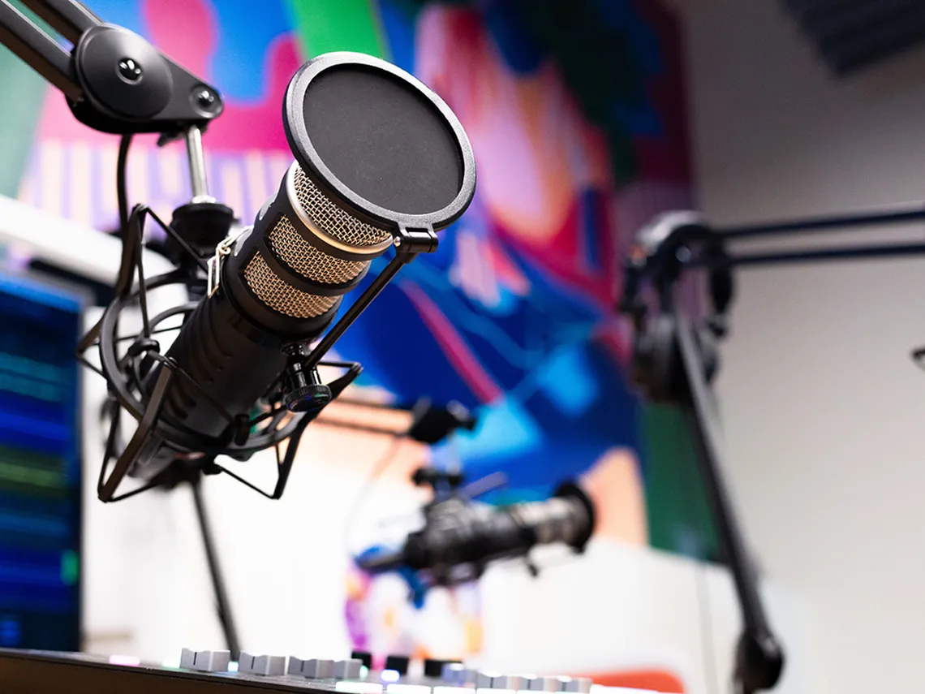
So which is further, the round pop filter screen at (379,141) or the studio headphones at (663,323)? The studio headphones
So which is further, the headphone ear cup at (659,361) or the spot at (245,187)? The spot at (245,187)
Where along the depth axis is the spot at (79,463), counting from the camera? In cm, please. 119 cm
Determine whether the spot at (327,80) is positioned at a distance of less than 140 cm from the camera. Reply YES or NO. YES
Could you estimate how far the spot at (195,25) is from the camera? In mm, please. 1553 mm
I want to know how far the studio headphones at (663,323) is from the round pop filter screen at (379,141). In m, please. 0.57 m
